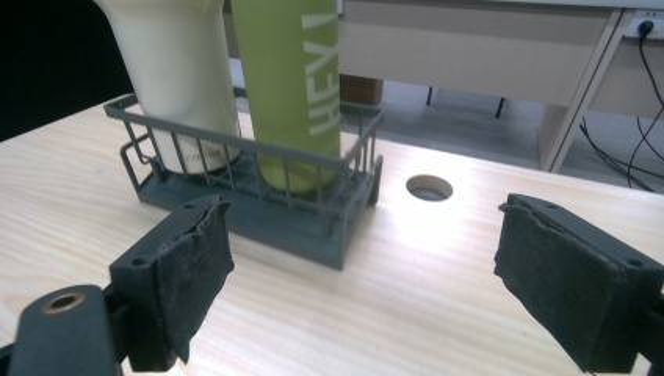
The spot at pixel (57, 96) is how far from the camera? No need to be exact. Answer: I'd say 1.18 metres.
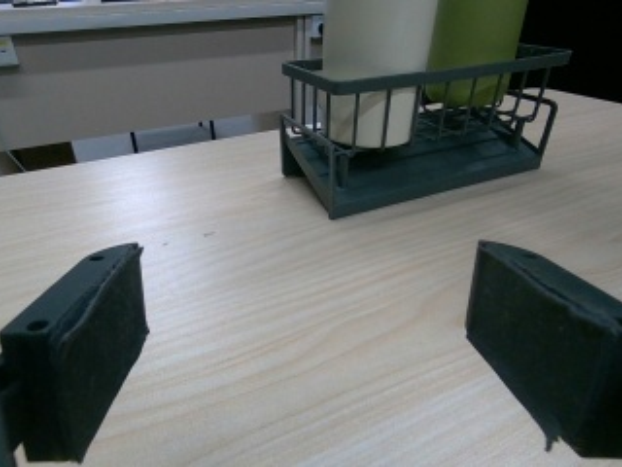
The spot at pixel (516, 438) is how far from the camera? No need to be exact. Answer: I'd say 0.18 metres.
